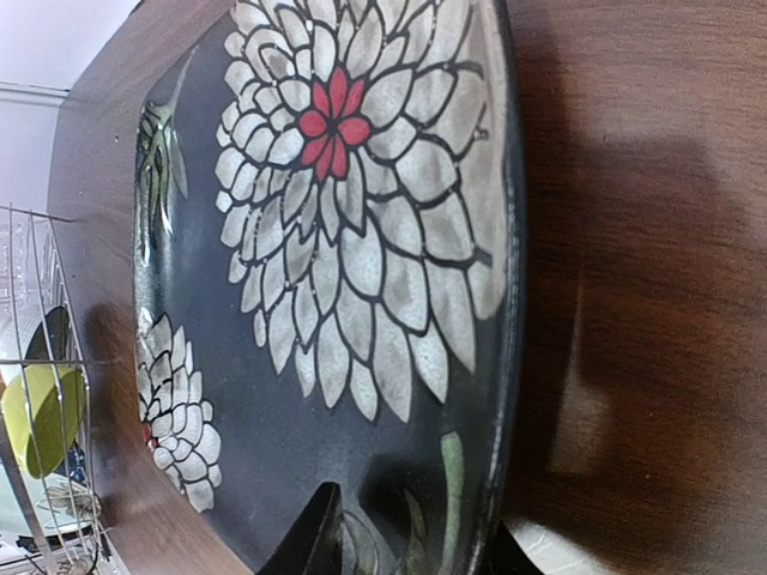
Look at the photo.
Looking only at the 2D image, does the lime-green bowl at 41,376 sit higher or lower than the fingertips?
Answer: higher
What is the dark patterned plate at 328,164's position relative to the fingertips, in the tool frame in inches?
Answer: left 0.7 in, up 2.9 in, forward 1.6 in
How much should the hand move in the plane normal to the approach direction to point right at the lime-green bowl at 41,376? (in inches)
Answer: left 11.2 in, down 3.0 in
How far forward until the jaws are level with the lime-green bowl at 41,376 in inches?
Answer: about 5.0 in
